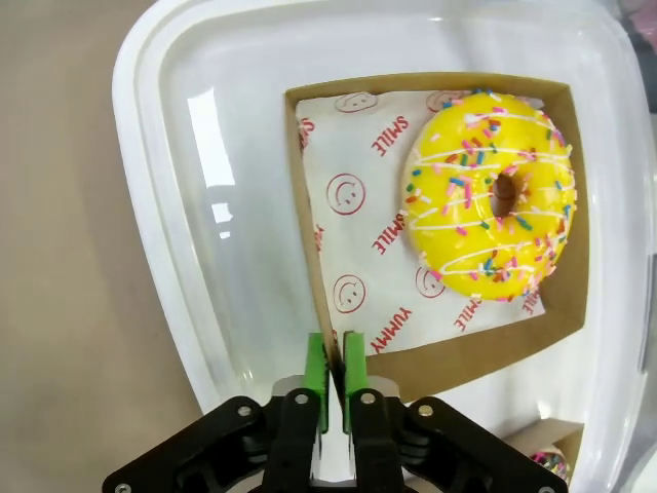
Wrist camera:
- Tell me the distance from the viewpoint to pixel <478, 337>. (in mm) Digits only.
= 175
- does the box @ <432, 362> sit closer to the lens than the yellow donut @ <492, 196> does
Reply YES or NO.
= NO
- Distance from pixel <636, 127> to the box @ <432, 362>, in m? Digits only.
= 0.223
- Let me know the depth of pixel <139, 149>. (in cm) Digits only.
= 11.6
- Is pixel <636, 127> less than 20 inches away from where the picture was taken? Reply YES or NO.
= YES
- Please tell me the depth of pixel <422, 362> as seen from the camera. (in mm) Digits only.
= 164
